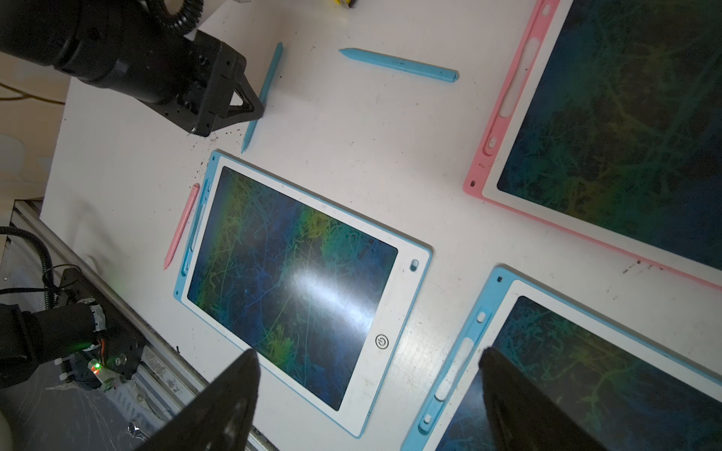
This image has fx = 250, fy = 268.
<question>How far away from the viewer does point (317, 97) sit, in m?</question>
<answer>0.266 m.</answer>
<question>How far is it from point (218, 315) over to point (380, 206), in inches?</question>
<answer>9.4 in.</answer>
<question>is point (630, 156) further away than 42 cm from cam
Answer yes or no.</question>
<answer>No.</answer>
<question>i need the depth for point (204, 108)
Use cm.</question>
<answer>21.6 cm.</answer>
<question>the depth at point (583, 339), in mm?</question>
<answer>189 mm.</answer>
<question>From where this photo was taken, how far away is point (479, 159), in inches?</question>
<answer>8.4 in.</answer>
